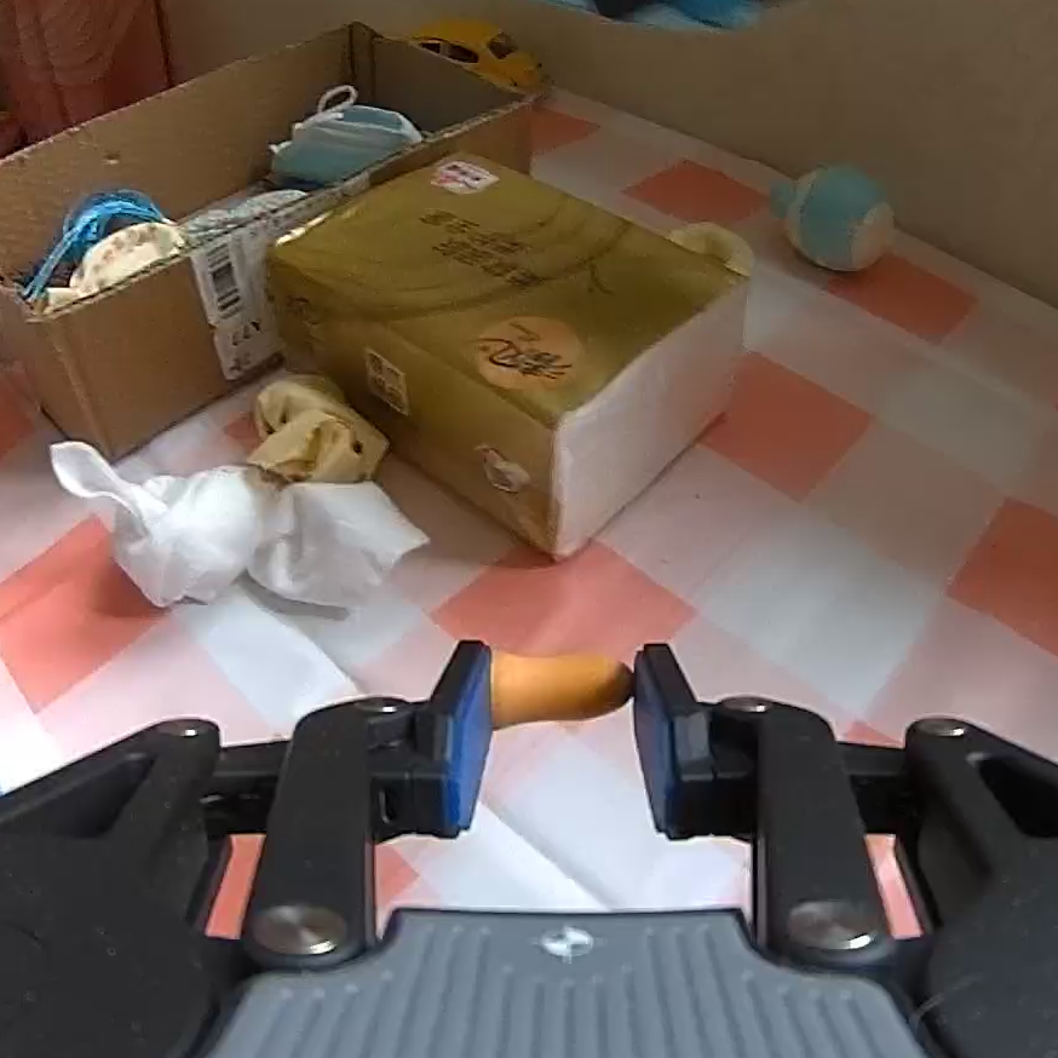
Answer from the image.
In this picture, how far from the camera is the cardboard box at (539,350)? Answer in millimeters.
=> 250
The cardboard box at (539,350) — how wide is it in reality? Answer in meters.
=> 0.144
